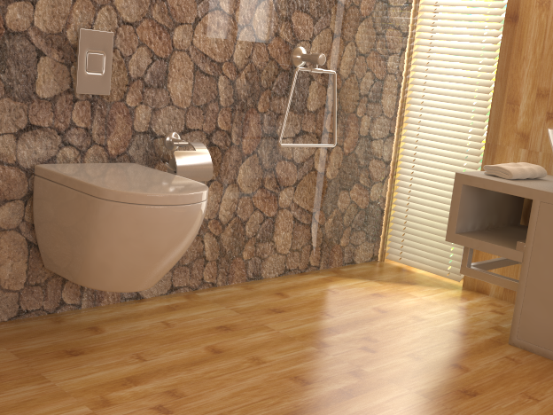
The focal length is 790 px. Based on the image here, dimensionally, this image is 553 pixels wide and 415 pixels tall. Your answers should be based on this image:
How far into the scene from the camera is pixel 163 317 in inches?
107

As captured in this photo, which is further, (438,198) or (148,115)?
(438,198)

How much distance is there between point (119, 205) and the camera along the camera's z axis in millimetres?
2169

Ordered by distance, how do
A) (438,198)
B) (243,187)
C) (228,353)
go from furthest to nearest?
(438,198) → (243,187) → (228,353)

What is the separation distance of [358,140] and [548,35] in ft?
2.96

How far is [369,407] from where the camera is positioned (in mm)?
2160

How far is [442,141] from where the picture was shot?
11.6 feet

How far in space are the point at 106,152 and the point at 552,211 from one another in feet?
4.97

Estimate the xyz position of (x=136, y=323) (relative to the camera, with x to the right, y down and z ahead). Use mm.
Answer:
(-464, 385, 2629)

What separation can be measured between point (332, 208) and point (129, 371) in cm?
147

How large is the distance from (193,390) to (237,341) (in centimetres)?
42

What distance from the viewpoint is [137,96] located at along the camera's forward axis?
2651mm

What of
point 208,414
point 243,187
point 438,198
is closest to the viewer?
point 208,414

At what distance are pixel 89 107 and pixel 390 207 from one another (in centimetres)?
171

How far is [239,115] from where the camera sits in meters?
2.98

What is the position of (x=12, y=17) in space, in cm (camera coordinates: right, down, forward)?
(-76, -55, 230)

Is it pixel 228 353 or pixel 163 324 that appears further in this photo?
pixel 163 324

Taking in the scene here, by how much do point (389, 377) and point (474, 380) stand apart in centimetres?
28

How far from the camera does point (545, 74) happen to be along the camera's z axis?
3.17 meters

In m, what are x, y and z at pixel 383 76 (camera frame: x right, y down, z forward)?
(0.48, -0.59, 3.52)

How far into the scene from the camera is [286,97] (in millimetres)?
3132

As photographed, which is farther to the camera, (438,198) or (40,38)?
(438,198)

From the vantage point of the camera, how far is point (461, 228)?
2964mm
